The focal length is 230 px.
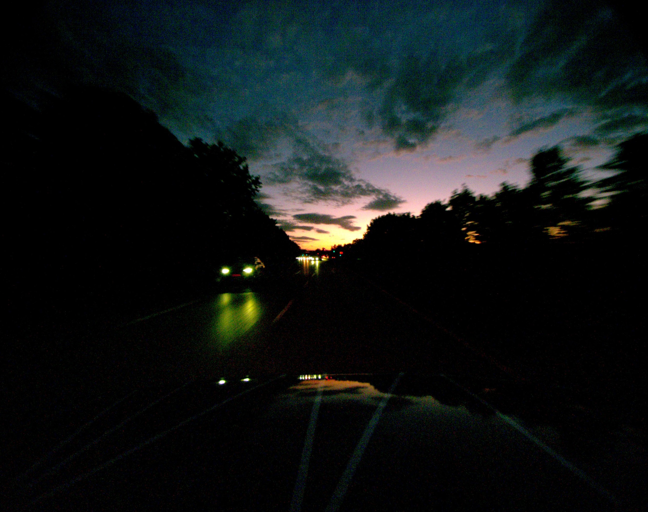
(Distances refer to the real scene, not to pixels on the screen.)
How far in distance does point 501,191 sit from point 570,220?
6.62m

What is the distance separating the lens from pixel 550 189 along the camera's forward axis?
18384mm

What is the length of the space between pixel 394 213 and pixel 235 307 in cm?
5831

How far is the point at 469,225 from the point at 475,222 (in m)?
0.75

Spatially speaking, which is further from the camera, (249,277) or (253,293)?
(249,277)

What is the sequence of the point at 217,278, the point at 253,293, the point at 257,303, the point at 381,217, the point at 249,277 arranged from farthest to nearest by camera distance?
the point at 381,217 > the point at 217,278 > the point at 249,277 > the point at 253,293 > the point at 257,303

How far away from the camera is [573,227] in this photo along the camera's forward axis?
17.1m

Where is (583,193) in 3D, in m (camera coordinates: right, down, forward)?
(21.22, -5.31, 18.69)

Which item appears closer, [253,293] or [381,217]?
[253,293]

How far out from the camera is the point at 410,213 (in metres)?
52.3

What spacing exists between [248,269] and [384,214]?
5501 centimetres

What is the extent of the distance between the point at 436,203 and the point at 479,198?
5.64m

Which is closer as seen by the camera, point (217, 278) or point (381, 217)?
point (217, 278)

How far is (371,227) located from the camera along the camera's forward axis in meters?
64.6

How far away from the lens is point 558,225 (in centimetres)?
1919

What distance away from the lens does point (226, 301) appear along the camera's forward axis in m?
8.88

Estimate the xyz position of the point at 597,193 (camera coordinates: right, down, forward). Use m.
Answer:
(16.89, -4.03, 14.12)

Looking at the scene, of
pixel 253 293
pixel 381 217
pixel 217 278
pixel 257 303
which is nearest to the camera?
pixel 257 303

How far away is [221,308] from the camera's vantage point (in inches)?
301

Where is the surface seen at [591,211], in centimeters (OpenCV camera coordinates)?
(1817, -318, 1552)

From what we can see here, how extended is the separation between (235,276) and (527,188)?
932 inches

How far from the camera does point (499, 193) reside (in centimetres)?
2491

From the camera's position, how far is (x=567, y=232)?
1746cm
